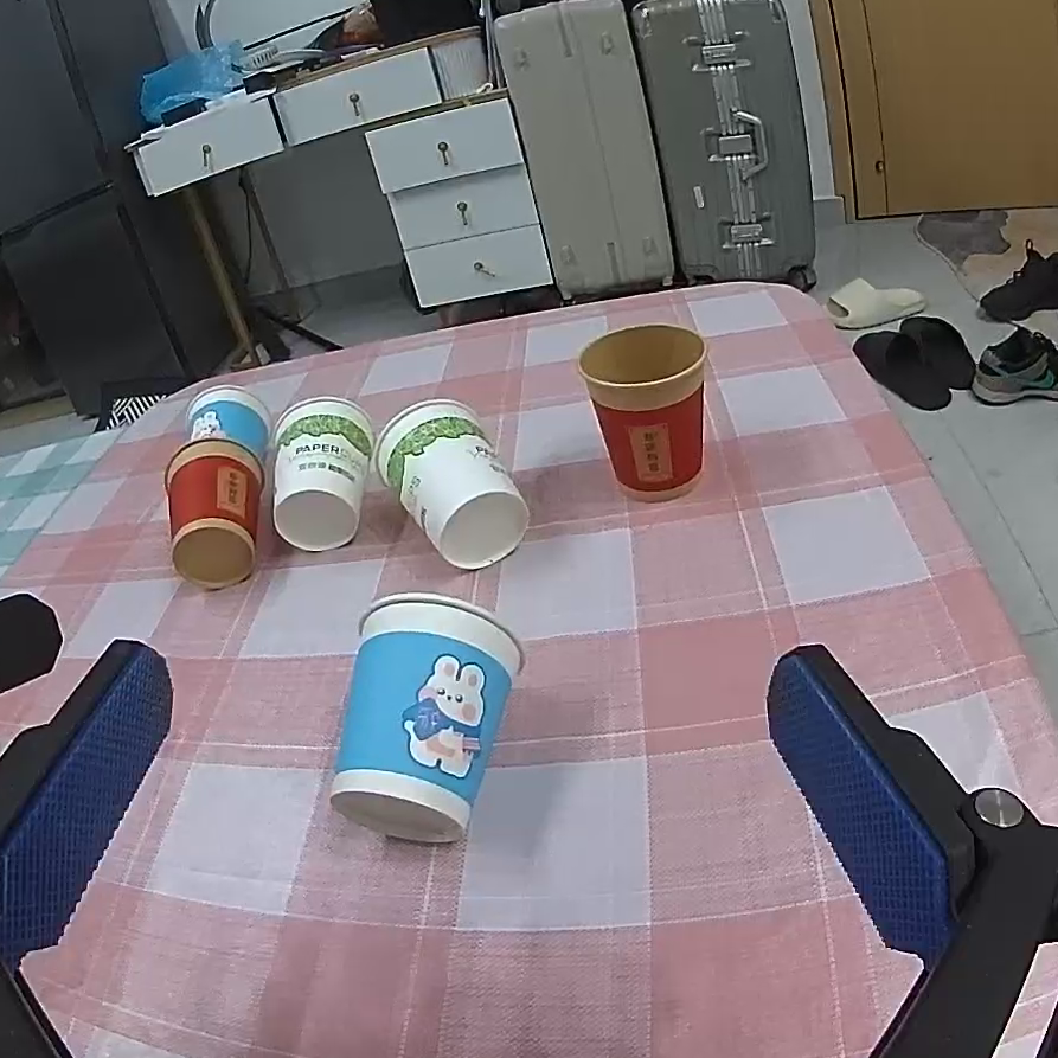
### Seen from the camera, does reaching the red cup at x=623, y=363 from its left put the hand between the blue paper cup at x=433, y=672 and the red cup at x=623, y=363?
yes

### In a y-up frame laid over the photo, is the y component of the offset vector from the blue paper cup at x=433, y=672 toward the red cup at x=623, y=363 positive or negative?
positive

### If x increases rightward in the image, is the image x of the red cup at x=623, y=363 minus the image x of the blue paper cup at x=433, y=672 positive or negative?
positive

